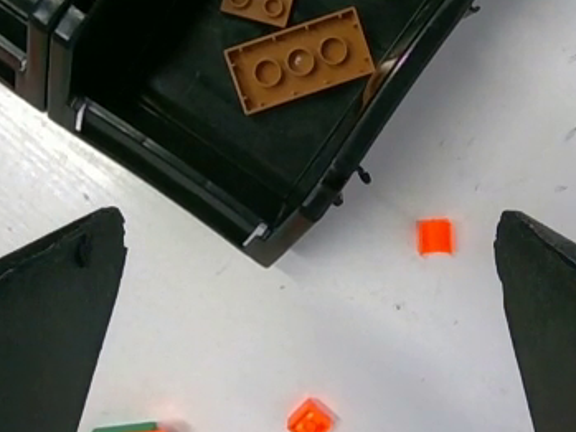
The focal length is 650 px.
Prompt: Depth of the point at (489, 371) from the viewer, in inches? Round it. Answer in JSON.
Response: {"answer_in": 13}

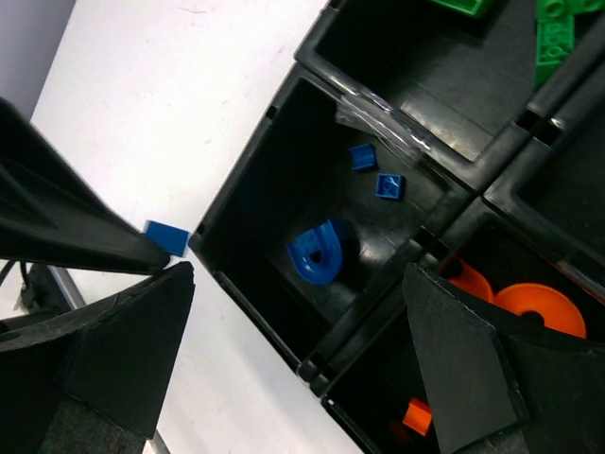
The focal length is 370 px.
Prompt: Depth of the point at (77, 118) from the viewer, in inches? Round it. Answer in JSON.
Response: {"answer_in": 18}

